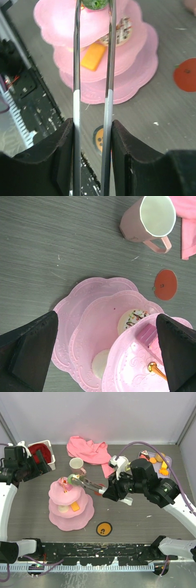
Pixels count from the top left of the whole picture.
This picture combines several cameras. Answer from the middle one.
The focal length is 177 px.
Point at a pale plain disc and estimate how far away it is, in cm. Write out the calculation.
Pixel: (99, 361)
Edge pixels: (95, 375), (103, 350)
Size in pixels = √((103 − 95)² + (375 − 350)²) = 26 px
Real size ≈ 4.6 cm
Depth = focal length × real size ÷ size in pixels = 177 × 4.6 ÷ 26 = 31.3 cm
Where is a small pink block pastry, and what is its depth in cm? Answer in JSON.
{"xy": [146, 334], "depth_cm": 21.2}
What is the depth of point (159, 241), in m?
0.467
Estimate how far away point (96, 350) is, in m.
0.317
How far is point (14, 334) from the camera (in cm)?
9.2
